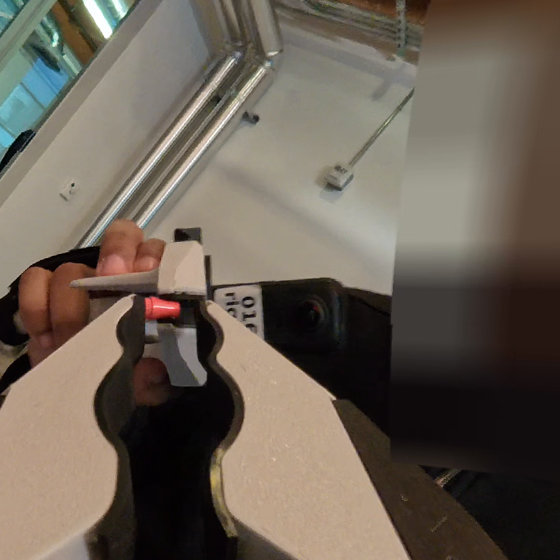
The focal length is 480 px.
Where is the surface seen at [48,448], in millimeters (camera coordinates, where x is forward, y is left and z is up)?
(73, 39, -29)

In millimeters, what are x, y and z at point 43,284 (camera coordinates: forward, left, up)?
(236, 124, -3)

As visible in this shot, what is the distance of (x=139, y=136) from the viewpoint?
10.856 feet

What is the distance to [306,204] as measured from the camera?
9.711 ft

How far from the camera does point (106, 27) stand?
398.6cm

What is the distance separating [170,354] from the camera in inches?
6.85

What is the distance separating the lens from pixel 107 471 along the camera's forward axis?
71 millimetres

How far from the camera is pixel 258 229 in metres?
2.961

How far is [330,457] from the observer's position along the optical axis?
82 millimetres

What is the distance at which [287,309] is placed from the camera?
0.984 feet

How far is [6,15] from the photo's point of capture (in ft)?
16.205

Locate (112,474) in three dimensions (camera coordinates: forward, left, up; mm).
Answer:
(70, 27, -32)
